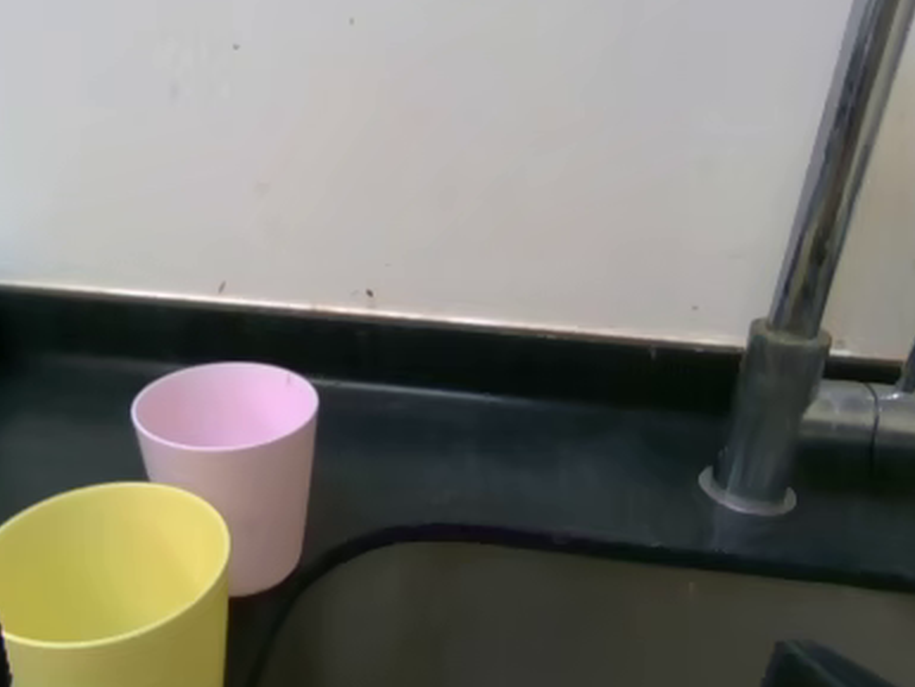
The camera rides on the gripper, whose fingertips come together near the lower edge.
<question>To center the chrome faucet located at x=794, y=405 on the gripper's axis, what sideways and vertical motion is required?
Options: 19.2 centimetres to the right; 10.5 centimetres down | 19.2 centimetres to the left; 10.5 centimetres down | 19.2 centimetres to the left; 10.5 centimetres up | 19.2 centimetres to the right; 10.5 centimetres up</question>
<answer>19.2 centimetres to the right; 10.5 centimetres down</answer>
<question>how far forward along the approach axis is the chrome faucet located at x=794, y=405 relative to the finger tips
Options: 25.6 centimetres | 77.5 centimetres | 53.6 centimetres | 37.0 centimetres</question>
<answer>25.6 centimetres</answer>
